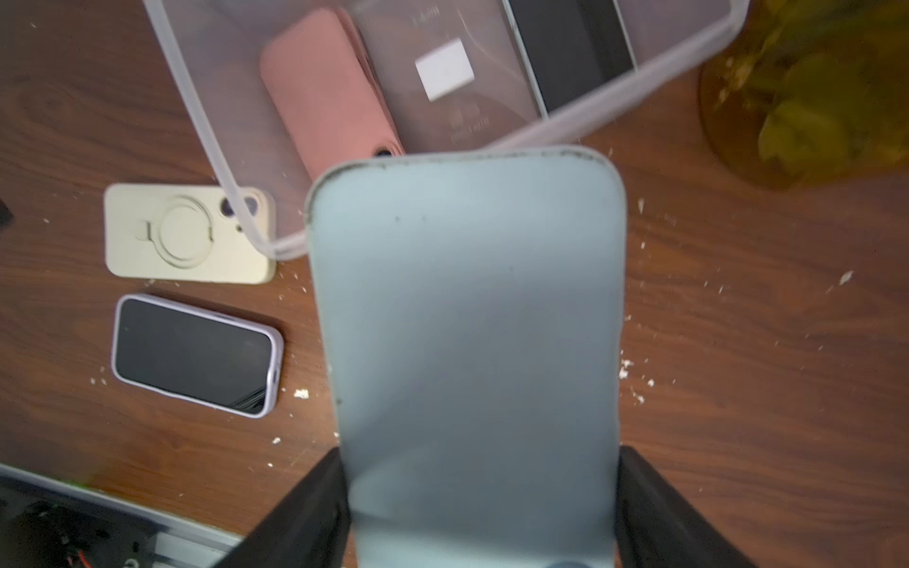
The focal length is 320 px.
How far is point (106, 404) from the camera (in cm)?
29.9
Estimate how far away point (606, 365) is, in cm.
7.3
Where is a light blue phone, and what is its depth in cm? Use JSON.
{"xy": [467, 320], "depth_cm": 7.3}
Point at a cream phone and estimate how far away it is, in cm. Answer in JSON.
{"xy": [190, 233], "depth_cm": 27.1}
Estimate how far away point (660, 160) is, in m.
0.254
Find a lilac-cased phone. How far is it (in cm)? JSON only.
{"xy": [197, 353], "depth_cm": 27.6}
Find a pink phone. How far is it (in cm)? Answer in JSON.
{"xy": [325, 93], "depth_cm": 25.5}
